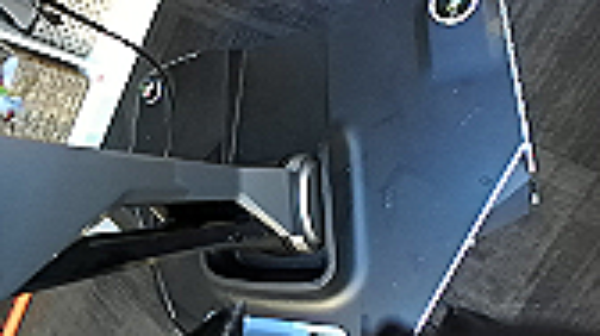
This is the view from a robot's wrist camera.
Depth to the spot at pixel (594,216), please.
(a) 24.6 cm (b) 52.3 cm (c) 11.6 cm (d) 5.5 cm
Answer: (b) 52.3 cm
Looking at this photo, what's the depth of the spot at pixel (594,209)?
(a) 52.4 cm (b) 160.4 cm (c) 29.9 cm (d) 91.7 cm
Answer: (a) 52.4 cm
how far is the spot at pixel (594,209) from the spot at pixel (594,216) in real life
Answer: 1.2 cm.
